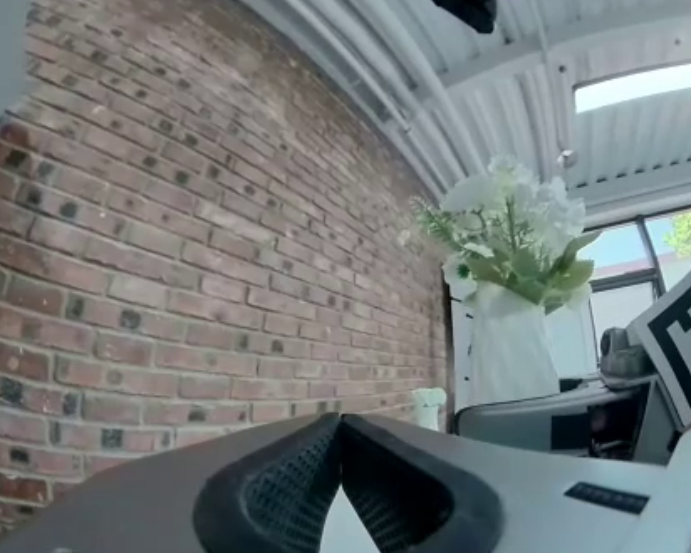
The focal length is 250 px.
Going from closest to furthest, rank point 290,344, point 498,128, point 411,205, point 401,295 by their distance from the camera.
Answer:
point 290,344, point 401,295, point 411,205, point 498,128

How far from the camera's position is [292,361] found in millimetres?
676

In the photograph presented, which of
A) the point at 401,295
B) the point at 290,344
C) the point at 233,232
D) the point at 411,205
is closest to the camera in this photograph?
the point at 233,232

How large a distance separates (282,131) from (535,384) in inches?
38.13

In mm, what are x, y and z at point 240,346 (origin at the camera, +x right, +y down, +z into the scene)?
(-253, 168, 569)

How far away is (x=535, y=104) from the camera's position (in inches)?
58.57

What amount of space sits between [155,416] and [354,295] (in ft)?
2.406

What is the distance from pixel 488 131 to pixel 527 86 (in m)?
0.488

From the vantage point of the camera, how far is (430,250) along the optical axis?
1.725m

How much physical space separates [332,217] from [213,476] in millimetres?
943

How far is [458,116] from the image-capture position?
134.8cm

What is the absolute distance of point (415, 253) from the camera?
149.2 cm

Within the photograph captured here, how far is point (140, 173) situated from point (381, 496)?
0.675 m

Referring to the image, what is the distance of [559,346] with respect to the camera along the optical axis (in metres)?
2.057

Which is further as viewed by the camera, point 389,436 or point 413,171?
point 413,171

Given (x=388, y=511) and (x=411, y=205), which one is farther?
(x=411, y=205)

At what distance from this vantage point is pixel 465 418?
0.129 m

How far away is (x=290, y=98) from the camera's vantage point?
0.894 meters

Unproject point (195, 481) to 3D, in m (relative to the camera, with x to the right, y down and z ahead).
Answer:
(-0.038, 0.052, 0.046)

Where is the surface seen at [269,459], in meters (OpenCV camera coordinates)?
(-0.021, 0.051, 0.059)

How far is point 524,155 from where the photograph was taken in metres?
1.985

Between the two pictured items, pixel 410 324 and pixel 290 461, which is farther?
pixel 410 324

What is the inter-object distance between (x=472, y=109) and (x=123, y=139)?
214.8 centimetres
